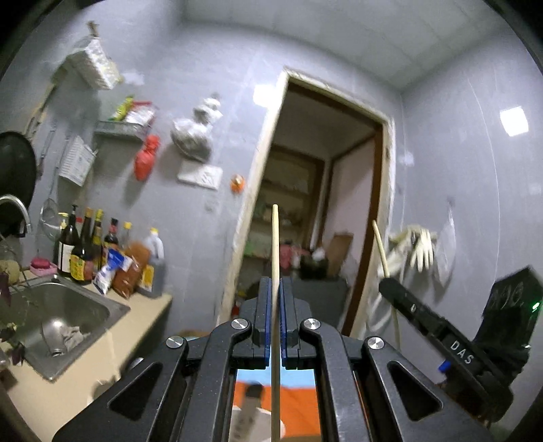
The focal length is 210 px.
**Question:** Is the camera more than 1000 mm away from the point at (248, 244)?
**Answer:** Yes.

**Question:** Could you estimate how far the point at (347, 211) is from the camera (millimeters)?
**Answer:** 1705 mm.

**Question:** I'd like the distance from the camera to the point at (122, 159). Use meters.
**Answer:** 0.701 m.

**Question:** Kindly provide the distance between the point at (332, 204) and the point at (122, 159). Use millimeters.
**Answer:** 1809 mm.

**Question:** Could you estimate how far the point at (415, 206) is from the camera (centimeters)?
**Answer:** 93.4 cm.

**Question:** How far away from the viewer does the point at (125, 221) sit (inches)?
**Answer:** 27.8 in.

